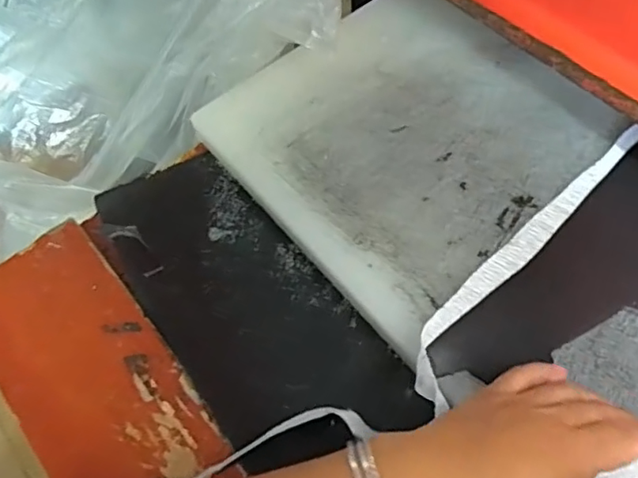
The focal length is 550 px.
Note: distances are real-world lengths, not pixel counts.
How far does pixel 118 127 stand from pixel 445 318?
0.505m

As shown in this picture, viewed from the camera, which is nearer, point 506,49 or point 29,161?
point 506,49

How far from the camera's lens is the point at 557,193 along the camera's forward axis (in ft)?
1.538

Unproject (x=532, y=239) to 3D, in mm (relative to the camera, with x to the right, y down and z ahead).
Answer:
(182, -1, 453)

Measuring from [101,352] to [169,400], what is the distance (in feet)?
0.213

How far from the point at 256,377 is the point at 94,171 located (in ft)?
1.310

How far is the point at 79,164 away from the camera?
75.4cm

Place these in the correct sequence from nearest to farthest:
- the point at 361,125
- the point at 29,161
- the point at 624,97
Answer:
the point at 624,97
the point at 361,125
the point at 29,161

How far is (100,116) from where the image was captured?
2.373 feet

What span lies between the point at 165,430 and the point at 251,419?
6.2cm

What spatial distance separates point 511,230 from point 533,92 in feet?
0.507

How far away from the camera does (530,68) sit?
52.2 centimetres

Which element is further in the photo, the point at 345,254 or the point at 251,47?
the point at 251,47

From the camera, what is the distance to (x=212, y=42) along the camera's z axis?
0.548 metres

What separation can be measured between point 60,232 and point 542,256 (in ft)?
1.377

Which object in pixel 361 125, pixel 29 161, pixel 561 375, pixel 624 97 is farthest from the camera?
pixel 29 161

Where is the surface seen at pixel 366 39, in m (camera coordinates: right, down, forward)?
(0.052, -0.214, 0.561)

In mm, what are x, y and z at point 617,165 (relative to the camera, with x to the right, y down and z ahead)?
(273, -68, 473)

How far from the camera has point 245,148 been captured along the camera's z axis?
0.516 m

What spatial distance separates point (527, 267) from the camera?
442 mm

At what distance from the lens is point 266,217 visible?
20.75 inches

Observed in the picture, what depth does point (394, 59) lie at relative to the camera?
1.801 ft

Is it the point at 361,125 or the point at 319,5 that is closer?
the point at 319,5
